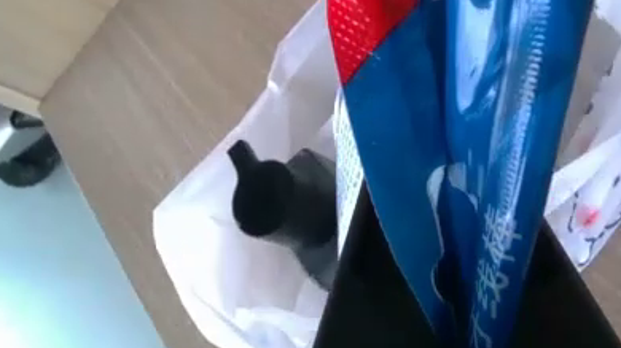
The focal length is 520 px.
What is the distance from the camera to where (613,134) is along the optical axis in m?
0.192

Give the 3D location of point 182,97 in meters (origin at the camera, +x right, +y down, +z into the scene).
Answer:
(-0.105, -0.066, 0.459)

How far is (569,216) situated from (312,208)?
105 mm

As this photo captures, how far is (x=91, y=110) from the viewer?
526 millimetres

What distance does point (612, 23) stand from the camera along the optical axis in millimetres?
246

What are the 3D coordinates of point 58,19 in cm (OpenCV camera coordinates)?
(-24.0, -15.0, 53.6)

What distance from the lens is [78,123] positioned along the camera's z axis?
53.1 cm

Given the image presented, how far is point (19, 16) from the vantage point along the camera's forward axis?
20.35 inches

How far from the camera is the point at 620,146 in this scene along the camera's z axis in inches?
7.49

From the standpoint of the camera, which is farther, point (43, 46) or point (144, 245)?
point (43, 46)

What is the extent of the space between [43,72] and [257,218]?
1.467 ft

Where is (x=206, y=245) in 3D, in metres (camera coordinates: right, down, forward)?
(-0.055, 0.039, 0.296)

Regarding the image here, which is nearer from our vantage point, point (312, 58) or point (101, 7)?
point (312, 58)

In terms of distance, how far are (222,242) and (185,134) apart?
16.9 cm

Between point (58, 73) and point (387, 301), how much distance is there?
0.575m

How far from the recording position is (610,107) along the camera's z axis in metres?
0.199

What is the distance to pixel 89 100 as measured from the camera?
0.532 m

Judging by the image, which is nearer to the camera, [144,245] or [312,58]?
[312,58]

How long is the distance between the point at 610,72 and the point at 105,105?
43.7 cm

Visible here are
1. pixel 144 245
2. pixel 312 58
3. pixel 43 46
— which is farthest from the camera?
pixel 43 46

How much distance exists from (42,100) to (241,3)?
26.0cm

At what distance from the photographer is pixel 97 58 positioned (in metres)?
0.546

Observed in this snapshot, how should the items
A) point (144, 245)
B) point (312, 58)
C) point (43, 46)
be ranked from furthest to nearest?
1. point (43, 46)
2. point (144, 245)
3. point (312, 58)
